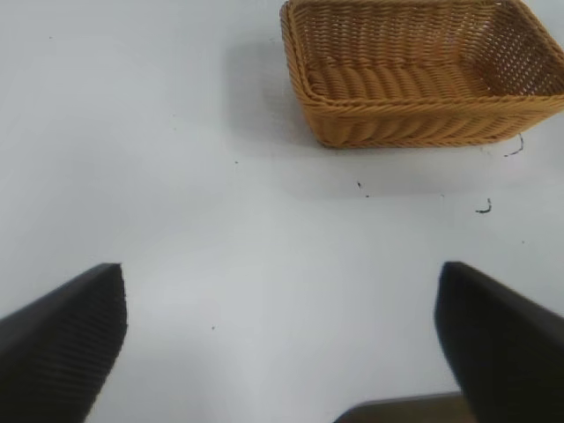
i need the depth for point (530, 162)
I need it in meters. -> 0.44 m
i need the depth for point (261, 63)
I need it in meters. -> 0.51 m
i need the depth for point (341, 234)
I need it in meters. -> 0.38 m
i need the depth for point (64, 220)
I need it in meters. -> 0.37 m
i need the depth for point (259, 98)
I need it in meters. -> 0.47 m
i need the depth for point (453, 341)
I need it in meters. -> 0.11 m
